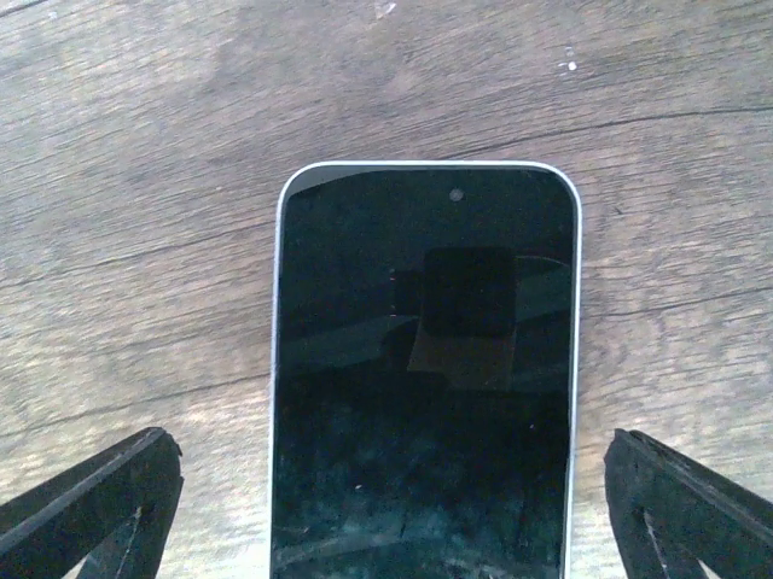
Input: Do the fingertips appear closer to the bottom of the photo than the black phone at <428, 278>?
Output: Yes.
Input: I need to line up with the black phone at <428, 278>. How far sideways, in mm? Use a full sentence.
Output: In the left-right direction, the black phone at <428, 278> is displaced from the claw by 8 mm to the right.
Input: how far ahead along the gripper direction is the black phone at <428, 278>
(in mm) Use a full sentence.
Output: Along where the gripper points, the separation between its tips and the black phone at <428, 278> is 31 mm.
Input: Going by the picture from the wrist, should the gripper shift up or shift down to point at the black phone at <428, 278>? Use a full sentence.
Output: To line up on the black phone at <428, 278>, the camera view shows the gripper should go up.
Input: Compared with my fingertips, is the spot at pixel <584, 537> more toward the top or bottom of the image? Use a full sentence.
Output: The spot at pixel <584, 537> is nearer the bottom of the image than the fingertips.
